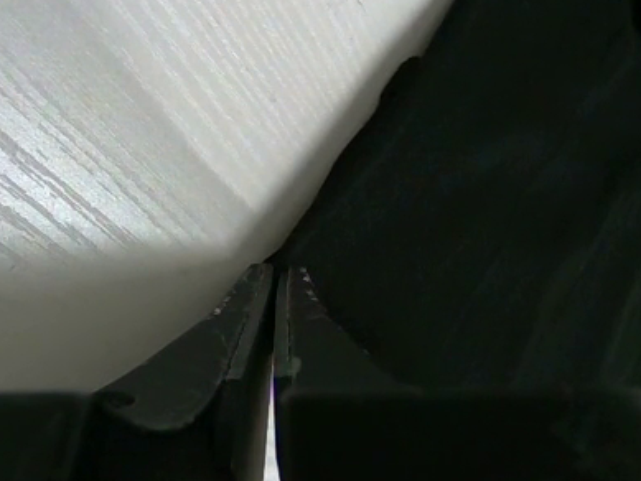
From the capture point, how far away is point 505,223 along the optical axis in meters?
0.24

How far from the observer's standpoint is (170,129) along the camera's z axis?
13.0cm

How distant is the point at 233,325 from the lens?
0.339 feet

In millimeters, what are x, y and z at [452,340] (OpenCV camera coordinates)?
(45, 34, 225)

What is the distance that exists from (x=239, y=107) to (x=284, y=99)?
14 mm

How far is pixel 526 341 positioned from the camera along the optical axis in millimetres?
266

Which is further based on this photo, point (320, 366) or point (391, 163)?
point (391, 163)

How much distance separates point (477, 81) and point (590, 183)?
0.12 m

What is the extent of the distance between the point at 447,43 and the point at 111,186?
0.403 ft

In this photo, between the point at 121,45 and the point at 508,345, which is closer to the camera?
the point at 121,45

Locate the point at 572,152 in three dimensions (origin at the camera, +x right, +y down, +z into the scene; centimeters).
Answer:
(11.1, -3.9, 28.6)

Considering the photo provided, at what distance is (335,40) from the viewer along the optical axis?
0.16 metres

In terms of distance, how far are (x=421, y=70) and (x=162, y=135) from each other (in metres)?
0.09

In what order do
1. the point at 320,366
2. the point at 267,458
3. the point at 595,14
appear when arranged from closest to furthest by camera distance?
the point at 267,458
the point at 320,366
the point at 595,14

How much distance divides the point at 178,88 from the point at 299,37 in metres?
0.04

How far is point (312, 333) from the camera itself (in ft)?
0.33

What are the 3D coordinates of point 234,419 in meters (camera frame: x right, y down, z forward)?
(-0.010, 0.020, 0.072)

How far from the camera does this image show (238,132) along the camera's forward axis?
0.14m

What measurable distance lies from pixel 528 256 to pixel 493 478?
0.24 m

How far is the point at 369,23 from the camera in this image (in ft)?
0.57

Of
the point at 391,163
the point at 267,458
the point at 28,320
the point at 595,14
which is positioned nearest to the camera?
the point at 267,458

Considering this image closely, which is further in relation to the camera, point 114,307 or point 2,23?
point 114,307

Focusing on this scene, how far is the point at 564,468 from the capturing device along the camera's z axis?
0.03 m
